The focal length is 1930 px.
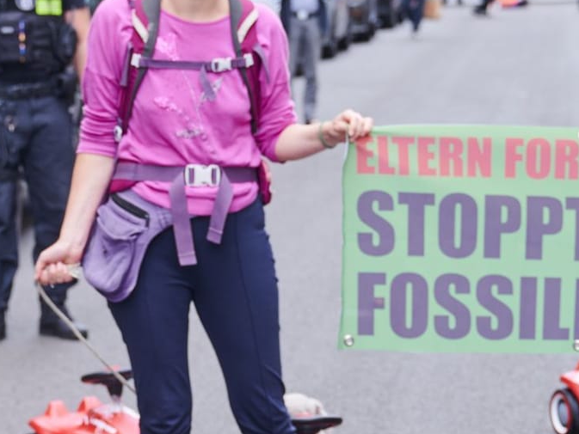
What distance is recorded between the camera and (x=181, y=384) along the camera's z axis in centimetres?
451

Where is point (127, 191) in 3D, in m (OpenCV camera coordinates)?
(-0.38, -0.06, 4.52)

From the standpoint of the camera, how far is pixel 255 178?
4552 mm

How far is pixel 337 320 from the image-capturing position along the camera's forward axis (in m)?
9.16

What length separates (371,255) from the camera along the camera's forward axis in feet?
17.2

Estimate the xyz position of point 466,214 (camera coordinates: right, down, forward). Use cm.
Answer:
(48, -1, 523)

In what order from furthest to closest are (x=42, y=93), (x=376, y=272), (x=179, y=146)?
(x=42, y=93), (x=376, y=272), (x=179, y=146)

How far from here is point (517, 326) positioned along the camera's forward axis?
17.3ft

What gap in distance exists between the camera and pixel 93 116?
4.53 metres

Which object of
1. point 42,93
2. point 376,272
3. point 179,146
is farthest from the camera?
point 42,93

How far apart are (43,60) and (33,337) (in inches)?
51.6

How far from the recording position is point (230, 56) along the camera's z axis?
448 cm

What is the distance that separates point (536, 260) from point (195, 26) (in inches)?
51.2

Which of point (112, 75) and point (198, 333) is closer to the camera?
point (112, 75)

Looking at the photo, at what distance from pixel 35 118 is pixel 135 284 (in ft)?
12.9

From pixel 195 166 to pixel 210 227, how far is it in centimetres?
15

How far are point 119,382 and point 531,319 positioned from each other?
4.49ft

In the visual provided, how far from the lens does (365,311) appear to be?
530cm

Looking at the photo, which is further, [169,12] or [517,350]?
[517,350]

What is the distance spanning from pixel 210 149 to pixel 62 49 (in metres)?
4.02

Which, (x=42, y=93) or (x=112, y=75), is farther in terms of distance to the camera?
(x=42, y=93)

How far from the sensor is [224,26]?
14.8 ft

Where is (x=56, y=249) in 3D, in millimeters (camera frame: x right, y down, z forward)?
(-556, 78, 4582)
